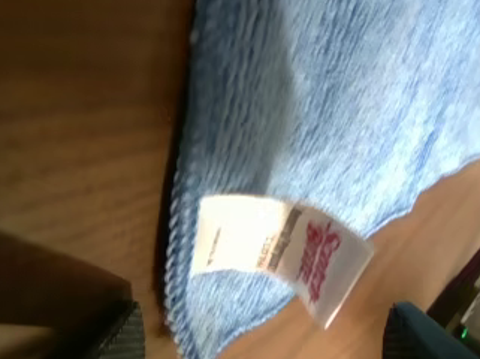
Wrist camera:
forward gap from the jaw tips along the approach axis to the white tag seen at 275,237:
1.3 cm
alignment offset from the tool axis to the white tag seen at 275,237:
0.5 cm right, 1.2 cm up
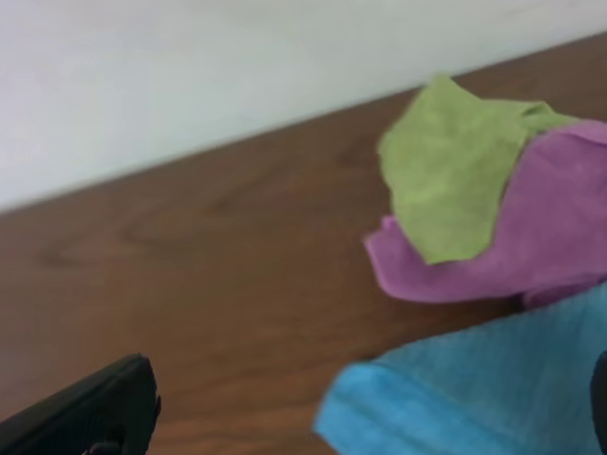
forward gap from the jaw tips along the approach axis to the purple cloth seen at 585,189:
22.2 cm
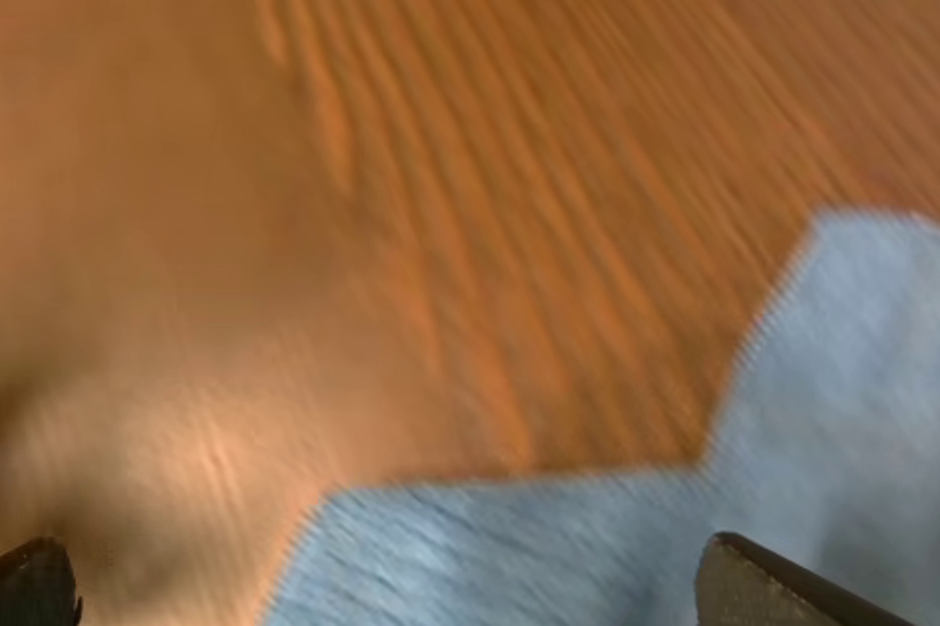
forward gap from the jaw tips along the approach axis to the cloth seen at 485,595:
6.6 cm
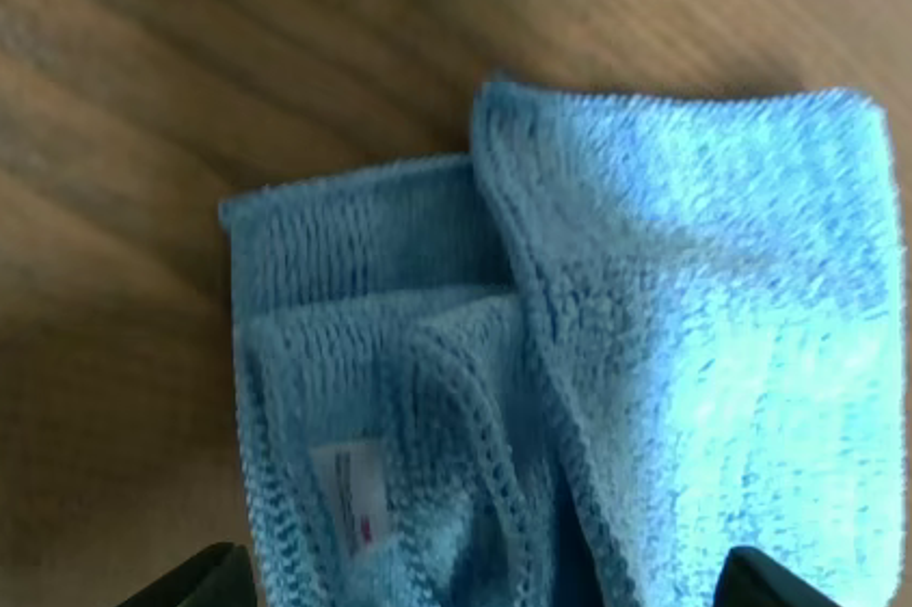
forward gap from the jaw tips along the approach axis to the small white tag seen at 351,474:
1.8 cm
